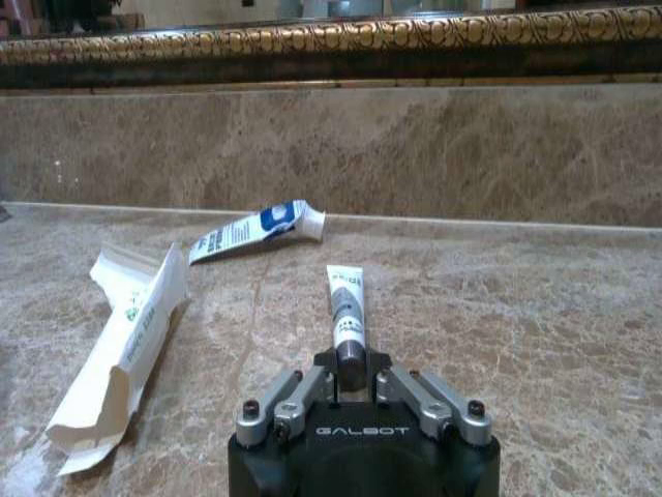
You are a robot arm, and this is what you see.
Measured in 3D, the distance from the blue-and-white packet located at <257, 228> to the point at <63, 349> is 18.6 cm.
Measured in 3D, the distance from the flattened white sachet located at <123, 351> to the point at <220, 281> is 15.0 cm.
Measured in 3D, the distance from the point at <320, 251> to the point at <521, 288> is 20.1 cm.
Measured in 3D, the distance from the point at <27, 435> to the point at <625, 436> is 34.5 cm.
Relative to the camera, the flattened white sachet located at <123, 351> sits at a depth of 18.4 cm.
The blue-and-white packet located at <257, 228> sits 37.4 cm from the camera.
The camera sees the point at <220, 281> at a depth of 33.2 cm.
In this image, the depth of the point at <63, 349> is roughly 25.7 cm.
